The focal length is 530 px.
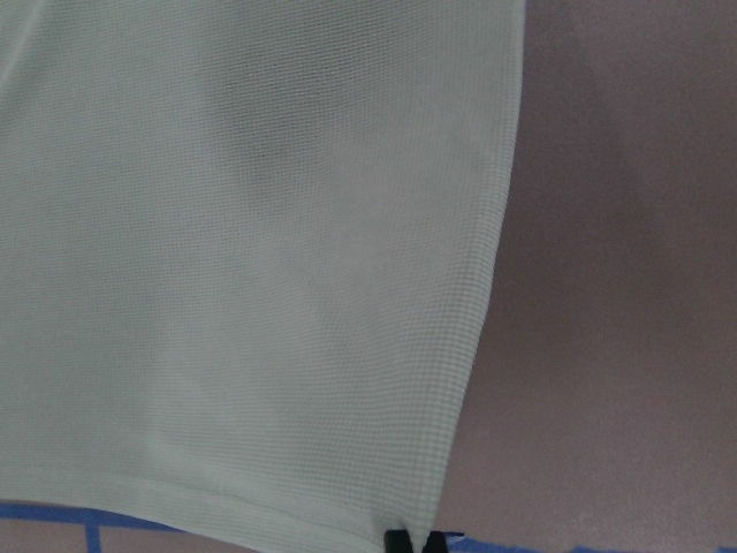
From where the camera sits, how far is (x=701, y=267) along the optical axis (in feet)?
0.772

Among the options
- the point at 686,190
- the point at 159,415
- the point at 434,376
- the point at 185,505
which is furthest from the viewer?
the point at 159,415

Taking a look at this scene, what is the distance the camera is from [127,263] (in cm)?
29.6

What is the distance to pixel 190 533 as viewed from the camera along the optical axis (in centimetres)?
29.6

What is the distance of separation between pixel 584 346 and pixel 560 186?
2.97 inches

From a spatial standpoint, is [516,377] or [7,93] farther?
[7,93]

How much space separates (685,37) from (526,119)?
7.4cm

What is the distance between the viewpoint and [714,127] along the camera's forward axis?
0.231 m

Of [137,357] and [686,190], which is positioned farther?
[137,357]

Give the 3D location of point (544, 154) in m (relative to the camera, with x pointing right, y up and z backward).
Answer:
(0.081, 0.056, -0.247)

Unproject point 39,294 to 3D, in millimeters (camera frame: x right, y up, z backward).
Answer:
(-193, -11, -311)

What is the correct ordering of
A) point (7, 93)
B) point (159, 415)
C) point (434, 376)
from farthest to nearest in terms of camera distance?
1. point (7, 93)
2. point (159, 415)
3. point (434, 376)

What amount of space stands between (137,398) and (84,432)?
42mm

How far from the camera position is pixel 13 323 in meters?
0.315

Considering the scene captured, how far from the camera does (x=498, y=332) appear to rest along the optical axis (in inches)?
10.12

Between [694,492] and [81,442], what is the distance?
0.313 metres

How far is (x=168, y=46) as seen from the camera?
0.281 m

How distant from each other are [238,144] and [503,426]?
19.4cm

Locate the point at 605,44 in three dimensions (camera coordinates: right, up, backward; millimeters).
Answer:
(106, 103, -239)

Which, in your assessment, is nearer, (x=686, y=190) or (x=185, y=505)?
(x=686, y=190)

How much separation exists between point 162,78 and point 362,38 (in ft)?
0.362

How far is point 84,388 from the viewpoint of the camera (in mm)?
299

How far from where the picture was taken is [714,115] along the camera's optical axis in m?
0.231
